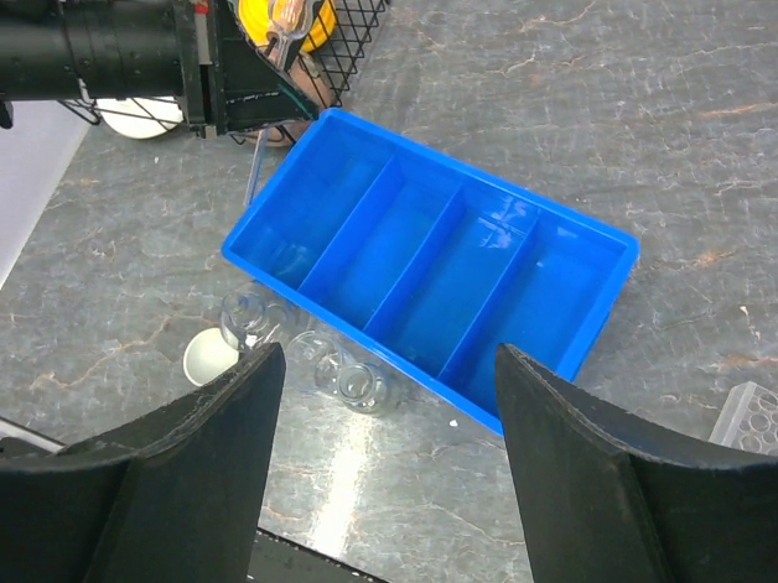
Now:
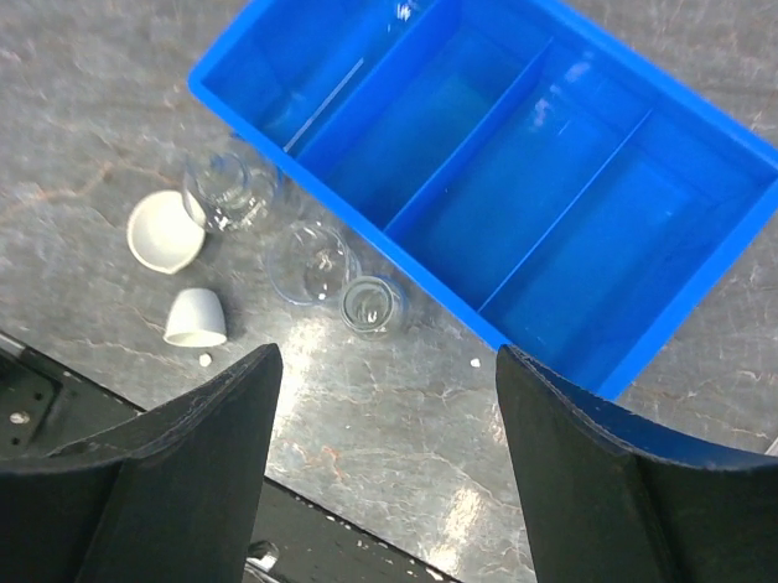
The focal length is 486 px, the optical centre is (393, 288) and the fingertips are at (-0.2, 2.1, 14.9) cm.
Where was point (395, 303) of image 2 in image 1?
[379, 382]
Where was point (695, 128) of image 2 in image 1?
[565, 224]
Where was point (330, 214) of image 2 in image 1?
[329, 327]
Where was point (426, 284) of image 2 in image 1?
[400, 365]
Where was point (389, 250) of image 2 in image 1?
[369, 345]
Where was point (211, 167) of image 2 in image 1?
[239, 305]
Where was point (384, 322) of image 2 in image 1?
[369, 394]
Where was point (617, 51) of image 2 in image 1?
[501, 185]
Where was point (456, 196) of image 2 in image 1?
[420, 299]
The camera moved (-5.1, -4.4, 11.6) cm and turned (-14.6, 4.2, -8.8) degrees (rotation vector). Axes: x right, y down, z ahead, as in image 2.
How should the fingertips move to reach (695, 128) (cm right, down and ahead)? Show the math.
Match in image 1: (565, 224)
Lens distortion: small
Without the rotation = (565, 224) rotated by (14.6, -4.2, 8.8) degrees = (553, 121)
Shift in x = 553 - 695 = -142 px
Pixels from centre = 553 - 393 = 160 px
Depth = (focal length × move right - pixels from centre × move ahead) / shift = (486 × (-5.1) - 160 × 11.6) / (-142) = (-2478.6 - 1856) / (-142) = -4334.6 / (-142) = 30.5 cm
Right of the camera ≈ 19.2 cm
Down from the camera ≈ -10.2 cm
From the fingertips = (right, down, depth) - fingertips = (19.2, -10.2, 30.5) - (-0.2, 2.1, 14.9) = (19.4, -12.3, 15.6) cm
If I closed now, would that point be between the fingertips? no
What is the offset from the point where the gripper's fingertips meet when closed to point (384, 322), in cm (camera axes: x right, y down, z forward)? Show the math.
Match in image 1: (369, 394)
Lens distortion: small
Without the rotation = (369, 394) rotated by (14.6, -4.2, 8.8) degrees = (328, 262)
Shift in y = 262 - 322 = -60 px
Pixels from centre = 262 - 288 = -26 px
Depth = (focal length × move down - pixels from centre × move ahead) / shift = (486 × (-4.4) - (-26) × 11.6) / (-60) = (-2138.4 - (-301.6)) / (-60) = -1836.8 / (-60) = 30.6 cm
Right of the camera = (x - centre x) × depth / focal length = (384 - 393) × 30.6 / 486 = -0.6 cm
Down from the camera = (y - centre y) × depth / focal length = (322 - 288) × 30.6 / 486 = 2.1 cm
From the fingertips = (right, down, depth) - fingertips = (-0.6, 2.1, 30.6) - (-0.2, 2.1, 14.9) = (-0.4, 0.0, 15.7) cm
If I closed now, would that point be between the fingertips? no
